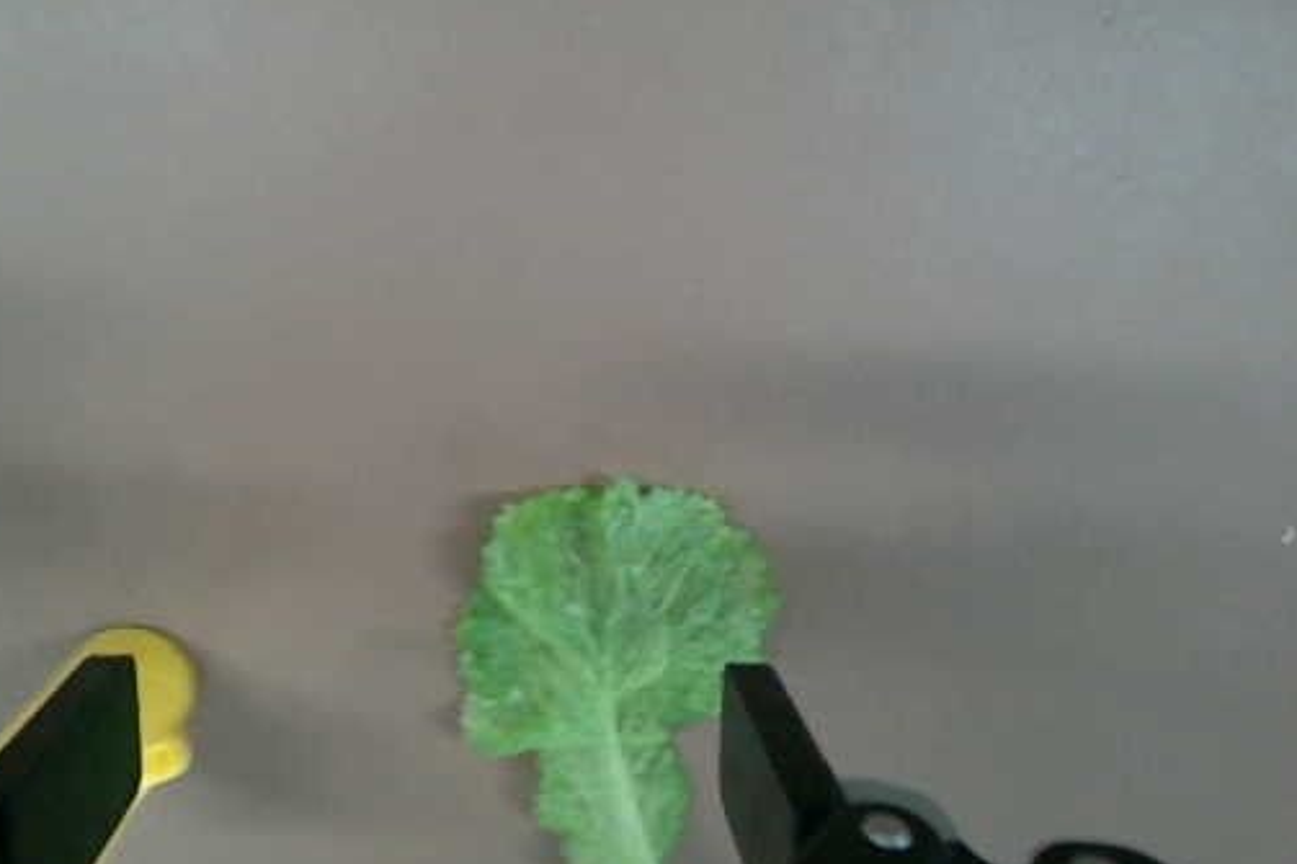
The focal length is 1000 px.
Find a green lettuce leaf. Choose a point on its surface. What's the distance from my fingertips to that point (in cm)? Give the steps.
Where the fingertips would meet: pixel (439, 687), depth ≈ 16.4 cm
Green lettuce leaf: pixel (604, 622), depth ≈ 35.9 cm
Ahead = object depth - fingertip depth = 35.9 - 16.4 = 19.5 cm
Right of the fingertips ≈ 4.7 cm
Down from the fingertips ≈ 4.8 cm
Total distance = sqrt(ahead^2 + right^2 + down^2) = sqrt(19.5^2 + 4.7^2 + 4.8^2) = 20.6 cm
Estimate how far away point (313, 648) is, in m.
0.379
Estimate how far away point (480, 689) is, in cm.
37.4
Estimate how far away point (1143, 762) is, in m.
0.391
